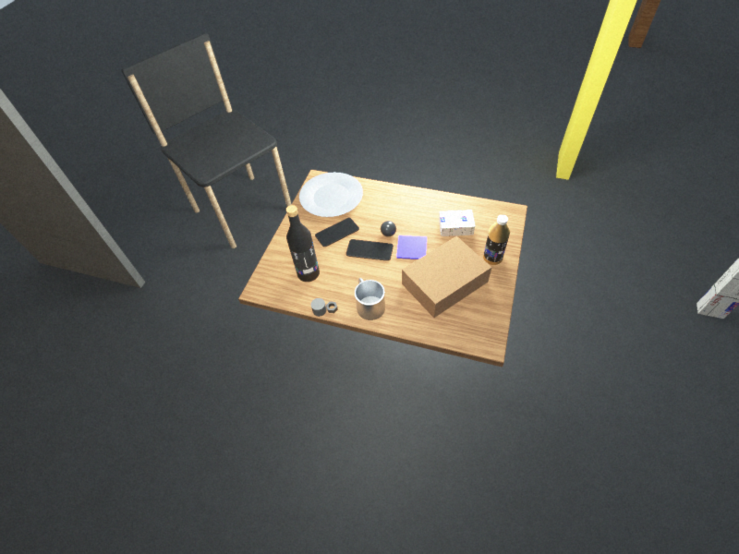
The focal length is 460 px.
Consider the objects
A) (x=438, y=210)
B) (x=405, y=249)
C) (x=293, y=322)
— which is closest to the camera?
(x=405, y=249)

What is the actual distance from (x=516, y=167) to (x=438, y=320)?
165.2 cm

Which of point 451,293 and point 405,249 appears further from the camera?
point 405,249

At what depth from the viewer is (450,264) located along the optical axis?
144.7cm

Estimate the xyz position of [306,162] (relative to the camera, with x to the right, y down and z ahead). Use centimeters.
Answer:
(-38.9, -70.7, 285.7)

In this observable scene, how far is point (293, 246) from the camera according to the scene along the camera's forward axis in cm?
139.7

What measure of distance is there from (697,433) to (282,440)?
160.4cm

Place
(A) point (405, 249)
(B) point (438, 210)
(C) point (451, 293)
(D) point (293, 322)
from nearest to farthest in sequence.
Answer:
(C) point (451, 293) < (A) point (405, 249) < (B) point (438, 210) < (D) point (293, 322)

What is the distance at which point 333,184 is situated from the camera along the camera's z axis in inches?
71.16

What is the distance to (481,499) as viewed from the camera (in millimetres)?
1679

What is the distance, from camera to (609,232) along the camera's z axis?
2.40 metres

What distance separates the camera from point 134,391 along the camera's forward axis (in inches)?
79.02

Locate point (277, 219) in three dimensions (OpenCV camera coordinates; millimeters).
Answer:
(-510, -320, 2578)

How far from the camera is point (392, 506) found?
5.519 ft

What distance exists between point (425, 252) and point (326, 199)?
1.470 feet

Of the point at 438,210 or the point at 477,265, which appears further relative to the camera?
the point at 438,210

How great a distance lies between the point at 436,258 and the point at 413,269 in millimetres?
85

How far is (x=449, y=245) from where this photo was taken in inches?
58.83

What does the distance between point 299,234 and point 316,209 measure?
1.224ft

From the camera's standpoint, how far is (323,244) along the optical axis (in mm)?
1620

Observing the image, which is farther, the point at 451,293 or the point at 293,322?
the point at 293,322

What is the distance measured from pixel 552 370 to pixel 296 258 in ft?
3.98

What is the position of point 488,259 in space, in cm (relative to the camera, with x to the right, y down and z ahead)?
(39.0, -5.6, 152.9)
